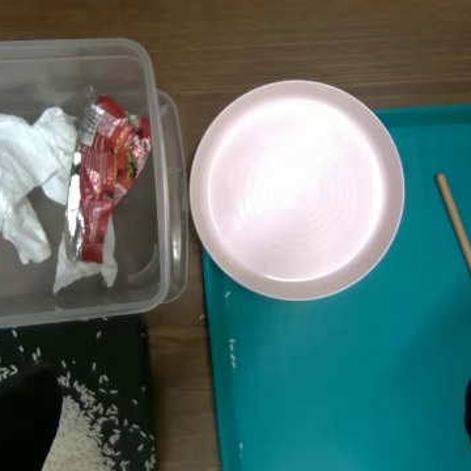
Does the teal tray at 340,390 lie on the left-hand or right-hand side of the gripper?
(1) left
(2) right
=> 2
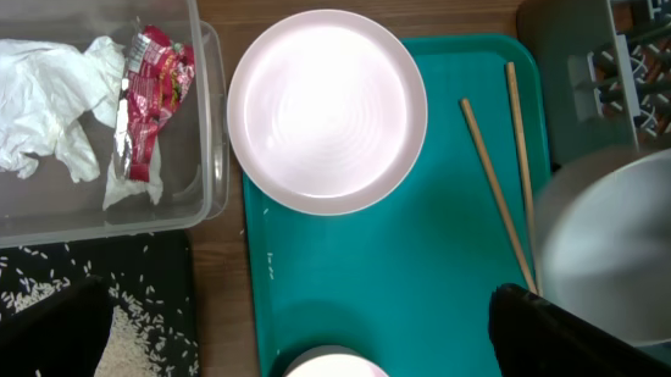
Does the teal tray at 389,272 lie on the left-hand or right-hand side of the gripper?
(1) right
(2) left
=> 1
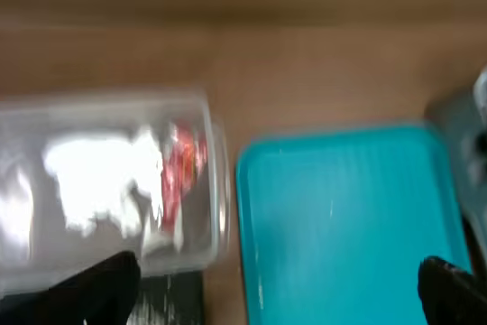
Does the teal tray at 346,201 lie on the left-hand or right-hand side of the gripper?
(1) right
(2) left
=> 1
